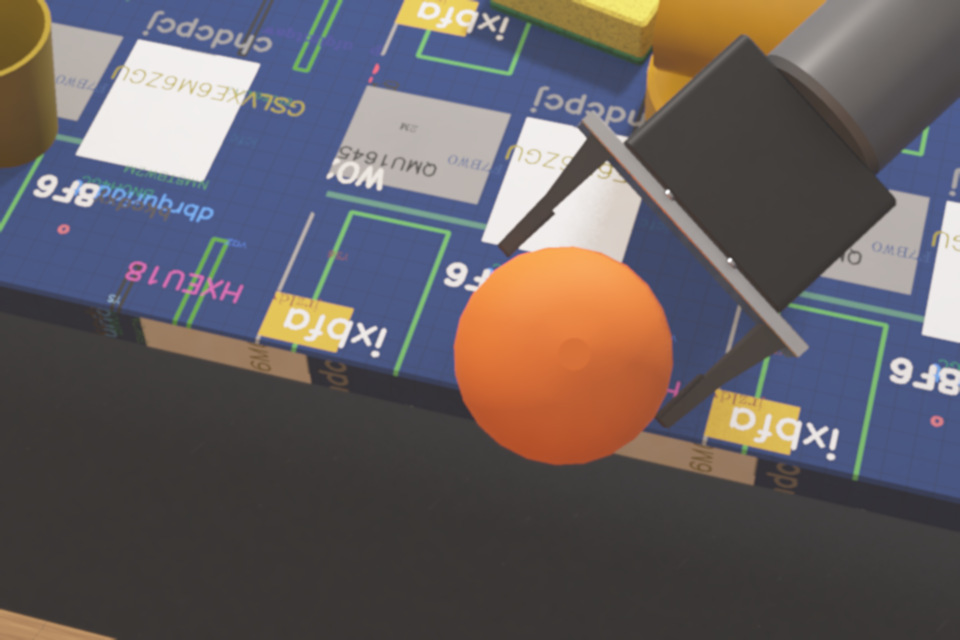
Quick one: the spot at pixel (457, 177) or the spot at pixel (739, 127), which is farther out from the camera?
A) the spot at pixel (457, 177)
B) the spot at pixel (739, 127)
A
Range to the spot at pixel (244, 238)?
A) 0.33 m
B) 1.08 m
C) 0.72 m
D) 0.49 m
B
What's the distance from my viewpoint to the spot at pixel (890, 74)?
A) 0.70 m
B) 1.08 m
A
Give an estimate of the distance between the spot at pixel (943, 313) and the spot at pixel (893, 298).
0.03 m
what is distance between the spot at pixel (41, 7) and the spot at pixel (890, 74)
A) 0.33 m
B) 0.89 m
C) 0.54 m
D) 1.47 m
C
Please report the distance between the lens and the spot at pixel (943, 313).
A) 2.20 m
B) 0.49 m
C) 4.66 m
D) 1.04 m
D
Tell me how far into the scene the spot at pixel (41, 7) sits, measured from the camera.
A) 1.07 m
B) 0.23 m
C) 0.49 m
D) 2.32 m
A
